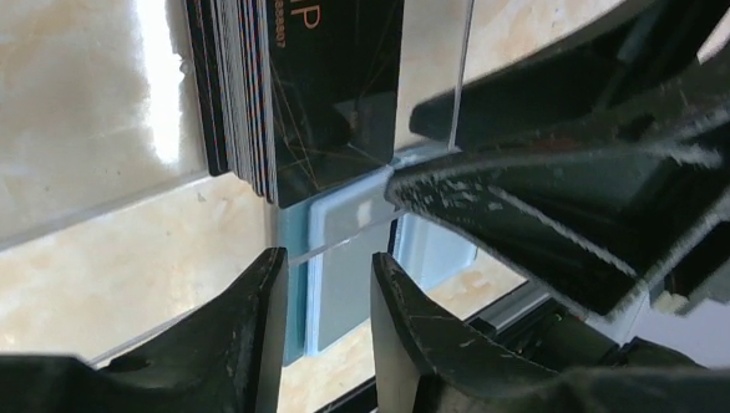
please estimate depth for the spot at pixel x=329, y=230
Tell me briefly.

Around 0.245 m.

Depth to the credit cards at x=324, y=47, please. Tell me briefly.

Maybe 0.163 m.

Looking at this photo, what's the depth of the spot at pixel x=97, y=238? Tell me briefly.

The spot at pixel x=97, y=238 sits about 0.183 m away.

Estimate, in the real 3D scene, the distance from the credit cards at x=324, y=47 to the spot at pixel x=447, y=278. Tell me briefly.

0.244 m or so.

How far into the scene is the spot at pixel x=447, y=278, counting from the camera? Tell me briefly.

The camera is 0.375 m from the spot at pixel x=447, y=278.

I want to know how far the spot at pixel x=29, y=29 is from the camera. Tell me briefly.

Around 0.139 m.

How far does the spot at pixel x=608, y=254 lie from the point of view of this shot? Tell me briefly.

Its depth is about 0.155 m.

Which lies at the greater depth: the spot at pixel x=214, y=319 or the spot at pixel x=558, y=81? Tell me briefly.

The spot at pixel x=558, y=81.

